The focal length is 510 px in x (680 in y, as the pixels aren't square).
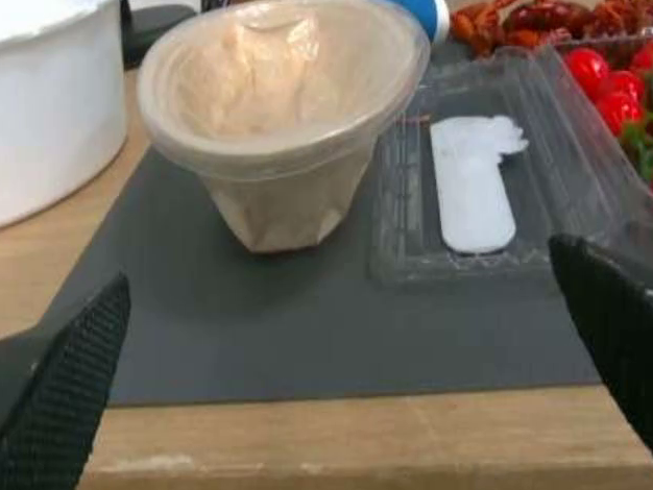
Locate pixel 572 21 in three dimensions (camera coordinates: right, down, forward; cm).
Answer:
(20.5, -14.1, 43.8)

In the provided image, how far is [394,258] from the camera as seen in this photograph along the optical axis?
0.795ft

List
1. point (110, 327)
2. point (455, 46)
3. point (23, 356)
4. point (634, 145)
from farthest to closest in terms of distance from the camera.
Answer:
point (455, 46), point (634, 145), point (110, 327), point (23, 356)

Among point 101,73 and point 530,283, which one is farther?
point 101,73

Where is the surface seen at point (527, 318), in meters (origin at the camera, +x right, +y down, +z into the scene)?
(0.080, 0.022, 0.212)

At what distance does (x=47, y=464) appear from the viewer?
0.084 meters

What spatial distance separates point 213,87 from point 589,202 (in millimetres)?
210

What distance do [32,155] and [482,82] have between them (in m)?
0.309

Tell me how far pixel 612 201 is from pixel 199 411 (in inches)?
7.27

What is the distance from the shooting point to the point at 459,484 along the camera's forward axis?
0.170 metres

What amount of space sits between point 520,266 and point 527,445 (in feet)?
0.233

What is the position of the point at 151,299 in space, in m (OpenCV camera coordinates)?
(-0.086, 0.020, 0.247)

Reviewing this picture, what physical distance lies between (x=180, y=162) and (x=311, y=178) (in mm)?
55

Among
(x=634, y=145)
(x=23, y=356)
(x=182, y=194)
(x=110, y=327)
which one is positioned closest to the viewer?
(x=23, y=356)

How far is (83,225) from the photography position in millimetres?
311

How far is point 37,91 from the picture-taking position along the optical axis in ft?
0.968

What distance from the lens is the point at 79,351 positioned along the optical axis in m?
0.096

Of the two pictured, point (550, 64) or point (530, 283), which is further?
point (550, 64)

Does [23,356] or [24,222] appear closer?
[23,356]

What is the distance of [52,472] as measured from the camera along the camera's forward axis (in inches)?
3.39

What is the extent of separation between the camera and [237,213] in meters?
0.234

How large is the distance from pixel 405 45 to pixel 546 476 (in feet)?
0.547

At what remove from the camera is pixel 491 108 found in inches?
13.70
